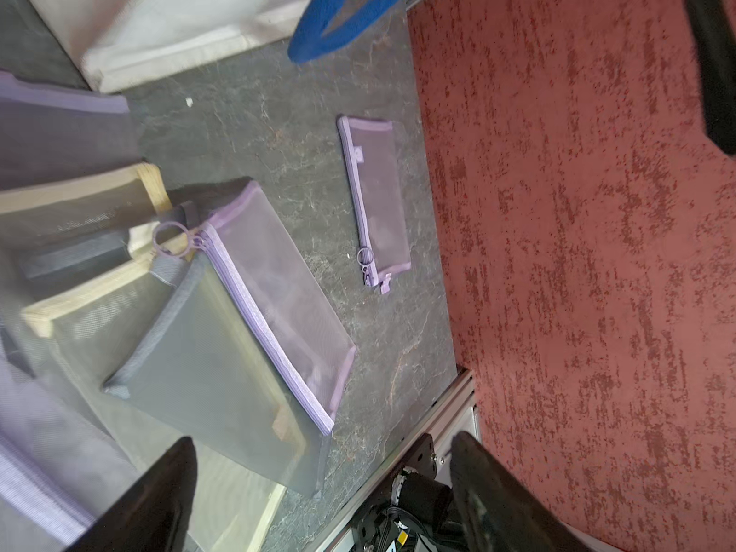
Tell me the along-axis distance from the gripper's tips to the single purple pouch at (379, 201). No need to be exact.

0.38 m

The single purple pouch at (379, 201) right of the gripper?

yes

